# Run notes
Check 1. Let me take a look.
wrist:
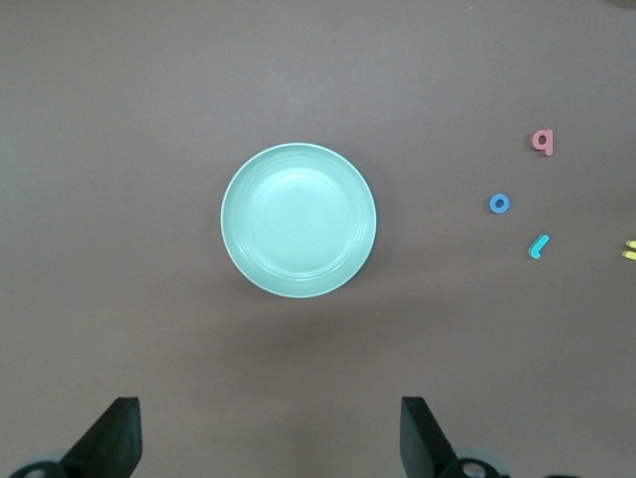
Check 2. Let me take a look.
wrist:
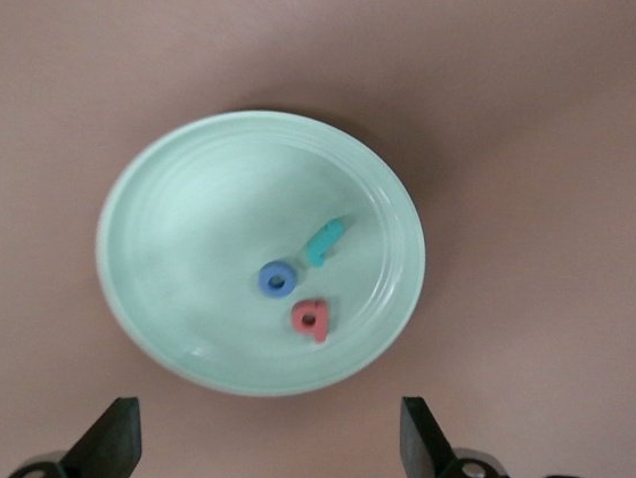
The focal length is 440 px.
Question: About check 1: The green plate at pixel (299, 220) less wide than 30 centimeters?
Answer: yes

